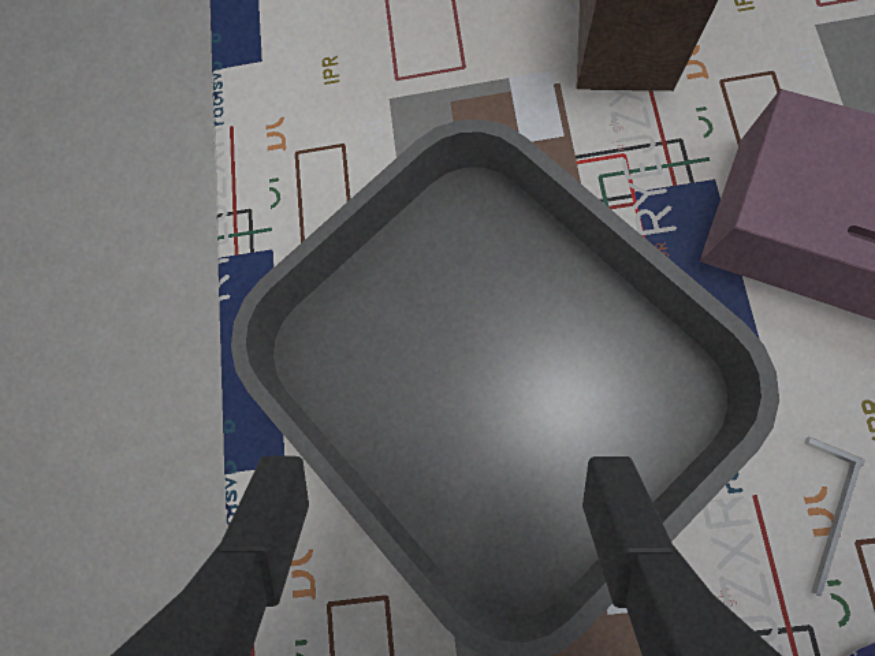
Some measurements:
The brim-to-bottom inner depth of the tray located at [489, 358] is 31 millimetres.
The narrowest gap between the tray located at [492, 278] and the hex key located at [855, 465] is 29 millimetres.
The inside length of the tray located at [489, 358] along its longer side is 174 millimetres.
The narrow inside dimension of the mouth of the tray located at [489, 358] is 149 millimetres.
